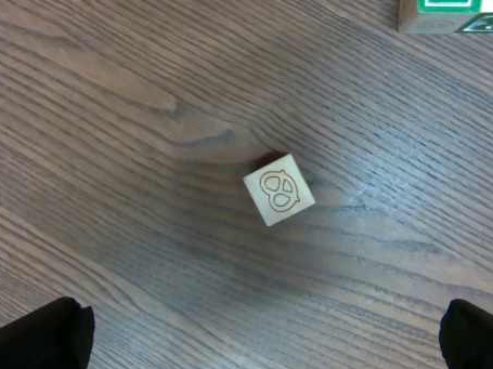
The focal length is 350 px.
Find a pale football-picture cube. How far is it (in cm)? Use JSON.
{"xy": [277, 187], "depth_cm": 19.0}
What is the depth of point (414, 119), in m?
0.209
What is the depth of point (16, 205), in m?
0.237
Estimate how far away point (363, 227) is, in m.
0.219
